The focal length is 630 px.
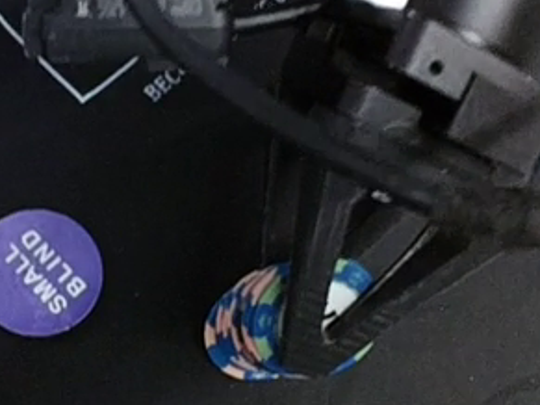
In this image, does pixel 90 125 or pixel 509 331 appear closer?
pixel 90 125

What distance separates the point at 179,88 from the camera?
10.26 inches

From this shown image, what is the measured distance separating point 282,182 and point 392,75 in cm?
5.6

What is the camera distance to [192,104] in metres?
0.26

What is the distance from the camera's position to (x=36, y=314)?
20.6 cm

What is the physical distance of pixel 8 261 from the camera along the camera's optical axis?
0.21 meters

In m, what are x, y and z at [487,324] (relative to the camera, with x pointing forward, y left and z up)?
(0.267, -0.096, -0.054)

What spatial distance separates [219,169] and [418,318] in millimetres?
103

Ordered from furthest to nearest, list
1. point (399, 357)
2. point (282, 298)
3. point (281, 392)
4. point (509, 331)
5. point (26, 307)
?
1. point (509, 331)
2. point (399, 357)
3. point (281, 392)
4. point (26, 307)
5. point (282, 298)

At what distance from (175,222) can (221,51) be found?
102mm

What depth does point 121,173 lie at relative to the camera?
9.41 inches

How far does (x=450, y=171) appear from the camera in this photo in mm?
153

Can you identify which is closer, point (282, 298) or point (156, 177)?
point (282, 298)

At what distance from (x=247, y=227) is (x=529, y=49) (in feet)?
0.42

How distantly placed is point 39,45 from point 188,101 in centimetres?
11.4

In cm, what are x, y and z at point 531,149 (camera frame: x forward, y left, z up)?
(14.4, -6.3, 1.2)

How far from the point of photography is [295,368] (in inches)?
7.19

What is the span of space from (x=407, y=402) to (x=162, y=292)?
10.6cm

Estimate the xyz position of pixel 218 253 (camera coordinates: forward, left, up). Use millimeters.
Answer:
(240, 20, -19)

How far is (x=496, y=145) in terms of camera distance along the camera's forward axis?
0.468 feet

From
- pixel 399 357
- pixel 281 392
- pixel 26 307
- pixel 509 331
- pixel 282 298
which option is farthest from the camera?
pixel 509 331

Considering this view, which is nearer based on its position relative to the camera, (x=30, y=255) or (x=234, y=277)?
(x=30, y=255)

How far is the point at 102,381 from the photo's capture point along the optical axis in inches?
8.19
